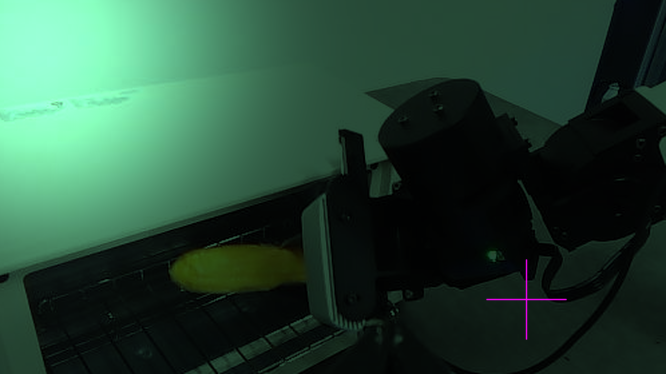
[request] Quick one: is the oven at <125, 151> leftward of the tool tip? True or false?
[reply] True
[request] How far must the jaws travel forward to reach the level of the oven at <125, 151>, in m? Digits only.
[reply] 0.304
